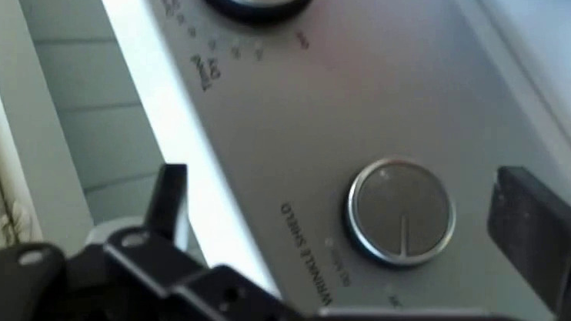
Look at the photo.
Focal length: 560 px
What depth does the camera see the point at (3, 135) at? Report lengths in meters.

0.457 meters

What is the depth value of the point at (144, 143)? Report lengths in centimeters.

59.5 centimeters

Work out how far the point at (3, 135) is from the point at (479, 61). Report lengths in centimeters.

37.2 centimeters

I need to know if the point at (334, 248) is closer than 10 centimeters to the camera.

no

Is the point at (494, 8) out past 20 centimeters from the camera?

yes

